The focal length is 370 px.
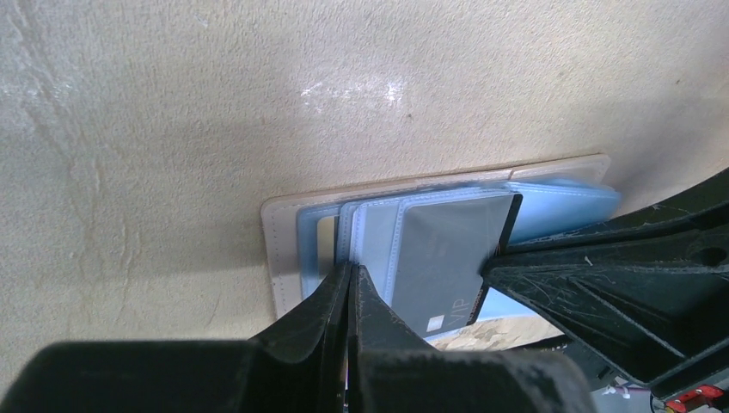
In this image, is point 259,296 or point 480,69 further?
point 259,296

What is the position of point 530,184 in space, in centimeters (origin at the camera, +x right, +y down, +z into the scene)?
(7.1, -1.1, 16.3)

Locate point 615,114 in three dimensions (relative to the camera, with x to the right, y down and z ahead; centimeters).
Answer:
(10.7, -4.1, 16.0)

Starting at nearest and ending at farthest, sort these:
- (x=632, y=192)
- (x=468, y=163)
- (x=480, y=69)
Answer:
(x=480, y=69)
(x=468, y=163)
(x=632, y=192)

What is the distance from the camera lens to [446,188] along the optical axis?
0.487ft

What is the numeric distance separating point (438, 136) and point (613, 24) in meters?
0.073

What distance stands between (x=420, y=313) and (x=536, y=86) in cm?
11.5

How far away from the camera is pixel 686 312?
146mm

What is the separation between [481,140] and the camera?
0.469 feet

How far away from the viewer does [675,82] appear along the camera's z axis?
160 millimetres

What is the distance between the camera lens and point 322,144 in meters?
0.121

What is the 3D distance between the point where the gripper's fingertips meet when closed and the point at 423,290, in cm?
4.5

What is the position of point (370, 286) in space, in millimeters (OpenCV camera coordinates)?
(0, 24, 113)

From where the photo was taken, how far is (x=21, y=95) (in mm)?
86

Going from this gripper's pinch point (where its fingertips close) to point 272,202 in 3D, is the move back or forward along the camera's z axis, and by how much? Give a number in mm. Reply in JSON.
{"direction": "back", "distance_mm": 21}

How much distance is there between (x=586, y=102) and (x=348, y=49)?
104 millimetres

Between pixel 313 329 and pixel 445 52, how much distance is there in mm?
91

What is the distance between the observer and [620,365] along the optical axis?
0.515ft

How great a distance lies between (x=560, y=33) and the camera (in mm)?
125

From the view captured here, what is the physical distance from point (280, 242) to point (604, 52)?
14.1 cm

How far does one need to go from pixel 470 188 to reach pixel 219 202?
0.313 ft

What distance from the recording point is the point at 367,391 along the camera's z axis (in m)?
0.030

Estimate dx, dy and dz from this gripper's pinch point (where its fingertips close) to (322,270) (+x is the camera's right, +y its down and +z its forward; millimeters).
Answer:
(-12, 1, 6)

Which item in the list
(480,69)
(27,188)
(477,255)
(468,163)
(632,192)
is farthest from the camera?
(632,192)

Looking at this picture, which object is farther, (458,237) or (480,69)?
(458,237)

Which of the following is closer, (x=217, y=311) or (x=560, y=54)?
(x=560, y=54)

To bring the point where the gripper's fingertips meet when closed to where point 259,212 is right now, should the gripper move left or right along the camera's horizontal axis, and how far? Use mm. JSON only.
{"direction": "left", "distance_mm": 31}
